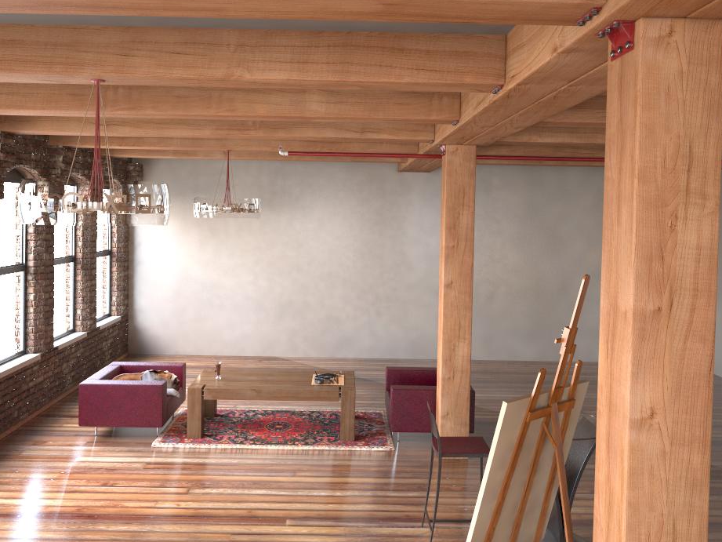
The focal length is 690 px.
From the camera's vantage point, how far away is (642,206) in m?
2.35

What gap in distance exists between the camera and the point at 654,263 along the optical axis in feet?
7.77

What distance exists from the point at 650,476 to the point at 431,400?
4.86 metres

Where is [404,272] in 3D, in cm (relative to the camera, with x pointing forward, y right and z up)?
(1149, 72, -2)

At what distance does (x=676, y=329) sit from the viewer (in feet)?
7.84

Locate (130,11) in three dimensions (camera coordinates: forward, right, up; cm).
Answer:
(247, -84, 94)

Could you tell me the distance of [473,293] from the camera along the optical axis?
11.5 meters

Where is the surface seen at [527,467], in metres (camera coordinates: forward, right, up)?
(3.51, 0.82, -0.97)

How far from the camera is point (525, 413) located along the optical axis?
333 cm

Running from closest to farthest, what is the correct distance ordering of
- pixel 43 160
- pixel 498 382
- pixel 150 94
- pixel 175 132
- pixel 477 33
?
pixel 477 33 < pixel 150 94 < pixel 175 132 < pixel 43 160 < pixel 498 382

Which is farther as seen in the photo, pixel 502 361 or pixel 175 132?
pixel 502 361

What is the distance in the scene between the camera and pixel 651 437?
2.42m

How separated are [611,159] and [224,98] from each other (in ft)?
11.0

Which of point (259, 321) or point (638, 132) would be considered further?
point (259, 321)

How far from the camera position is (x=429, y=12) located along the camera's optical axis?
243 centimetres

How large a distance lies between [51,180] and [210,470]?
149 inches

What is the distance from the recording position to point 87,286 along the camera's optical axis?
31.6 ft

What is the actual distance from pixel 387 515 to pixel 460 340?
75.1 inches

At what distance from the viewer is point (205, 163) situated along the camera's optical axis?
36.9ft

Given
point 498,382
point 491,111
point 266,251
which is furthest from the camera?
point 266,251

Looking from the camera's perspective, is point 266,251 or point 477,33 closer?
point 477,33

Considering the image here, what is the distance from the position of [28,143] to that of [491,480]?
6425 millimetres

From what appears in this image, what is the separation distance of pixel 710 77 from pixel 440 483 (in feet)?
15.7
